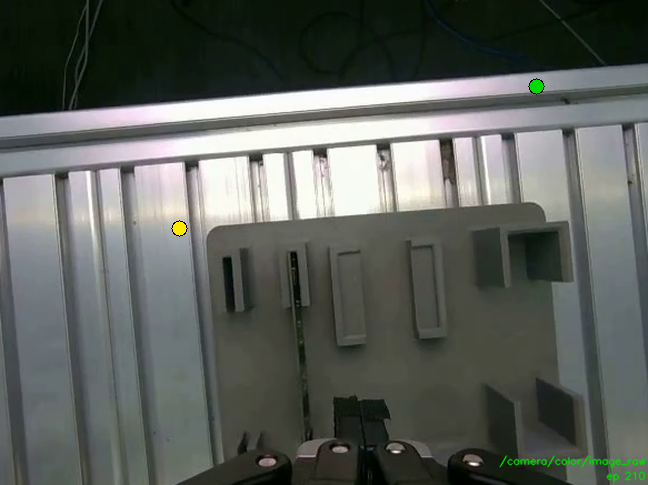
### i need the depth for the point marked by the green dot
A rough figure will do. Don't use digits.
two hundred seventy-eight millimetres

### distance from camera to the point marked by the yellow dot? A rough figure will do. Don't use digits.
two hundred seventy-two millimetres

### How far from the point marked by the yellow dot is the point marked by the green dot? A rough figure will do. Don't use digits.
two hundred forty-two millimetres

